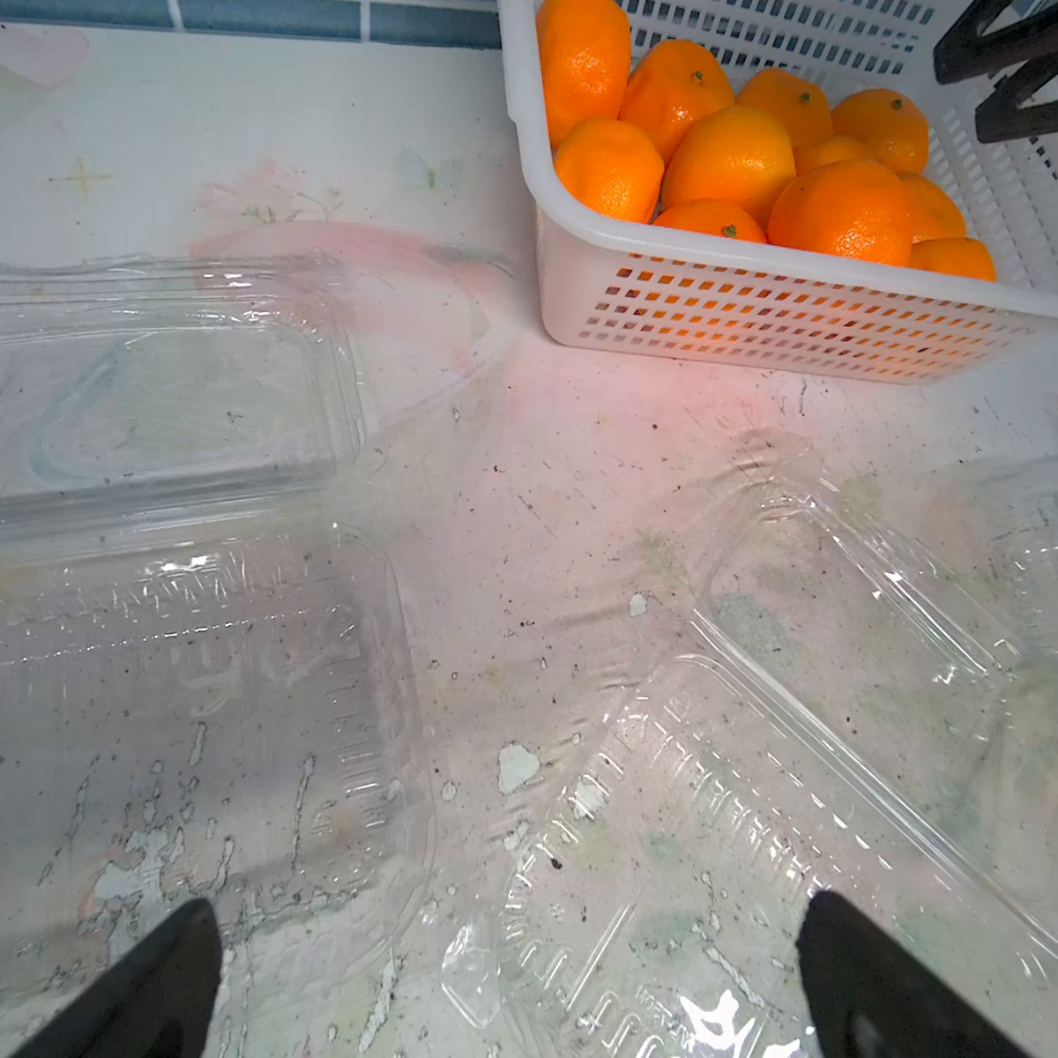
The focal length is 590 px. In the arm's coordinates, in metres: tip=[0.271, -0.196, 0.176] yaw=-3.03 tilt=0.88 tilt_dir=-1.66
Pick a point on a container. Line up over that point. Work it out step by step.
Container: pixel (56, 711)
Spot straight below the gripper: (416, 853)
Offset right in the image ≈ -0.145 m
Offset up in the image ≈ 0.050 m
Image right, in the arm's axes = (cos(yaw), sin(yaw)) = (cos(-3.03), sin(-3.03)) = (-0.994, -0.111)
Image up, in the arm's axes = (-sin(yaw), cos(yaw)) = (0.111, -0.994)
Move = offset right · image right + offset up · image up = -0.145 · (-0.994, -0.111) + 0.050 · (0.111, -0.994) = (0.150, -0.034) m
Target = tip + move = (0.271, -0.196) + (0.150, -0.034) = (0.421, -0.230) m
Length of the move = √(0.150² + (-0.034)²) = 0.154 m
Lined up before moving (within 0.02 m)? 0.154 ≥ 0.02, so no
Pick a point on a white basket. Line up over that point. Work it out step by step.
White basket: pixel (662, 292)
Spot straight below the gripper: (416, 853)
Offset right in the image ≈ 0.100 m
Offset up in the image ≈ 0.234 m
Image right, in the arm's axes = (cos(yaw), sin(yaw)) = (cos(-3.03), sin(-3.03)) = (-0.994, -0.111)
Image up, in the arm's axes = (-sin(yaw), cos(yaw)) = (0.111, -0.994)
Move = offset right · image right + offset up · image up = 0.100 · (-0.994, -0.111) + 0.234 · (0.111, -0.994) = (-0.073, -0.244) m
Target = tip + move = (0.271, -0.196) + (-0.073, -0.244) = (0.198, -0.440) m
Length of the move = √((-0.073)² + (-0.244)²) = 0.255 m
Lined up before moving (within 0.02 m)? 0.255 ≥ 0.02, so no
